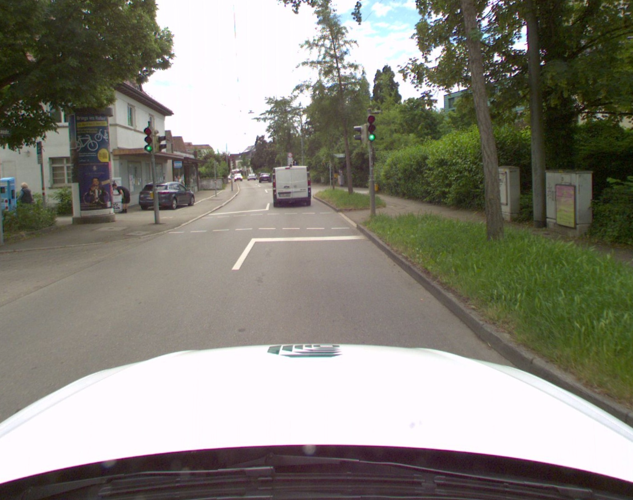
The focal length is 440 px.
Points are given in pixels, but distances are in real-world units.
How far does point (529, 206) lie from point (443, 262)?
22.7 ft

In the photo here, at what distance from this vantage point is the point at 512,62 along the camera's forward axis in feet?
35.6

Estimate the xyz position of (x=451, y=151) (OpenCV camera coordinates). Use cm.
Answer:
(499, -360, 1618)

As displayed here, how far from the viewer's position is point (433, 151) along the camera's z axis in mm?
16955

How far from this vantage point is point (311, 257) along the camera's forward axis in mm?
8321

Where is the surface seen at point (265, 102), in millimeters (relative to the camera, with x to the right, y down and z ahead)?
(-6564, -18777, 54667)

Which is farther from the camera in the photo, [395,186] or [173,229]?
[395,186]

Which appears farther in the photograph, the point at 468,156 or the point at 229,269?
the point at 468,156

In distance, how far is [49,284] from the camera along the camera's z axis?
270 inches

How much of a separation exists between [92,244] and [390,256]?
24.5 feet

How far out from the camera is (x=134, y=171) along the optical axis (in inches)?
967

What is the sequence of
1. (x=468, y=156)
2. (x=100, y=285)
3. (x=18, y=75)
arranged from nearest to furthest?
(x=100, y=285), (x=18, y=75), (x=468, y=156)

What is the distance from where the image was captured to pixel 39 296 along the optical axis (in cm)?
624

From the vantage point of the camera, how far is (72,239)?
447 inches

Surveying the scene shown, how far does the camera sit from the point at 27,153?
21.4 m

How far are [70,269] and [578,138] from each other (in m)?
14.0

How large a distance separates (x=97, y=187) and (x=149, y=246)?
6.52m

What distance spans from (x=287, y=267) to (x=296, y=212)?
33.5 ft

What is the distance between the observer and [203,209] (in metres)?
22.4

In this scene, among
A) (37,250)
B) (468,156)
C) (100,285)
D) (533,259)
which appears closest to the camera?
(533,259)

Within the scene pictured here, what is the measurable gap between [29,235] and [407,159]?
1630cm

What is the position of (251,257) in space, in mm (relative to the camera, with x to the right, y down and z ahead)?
(-1217, 111, 8350)

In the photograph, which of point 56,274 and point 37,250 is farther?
point 37,250
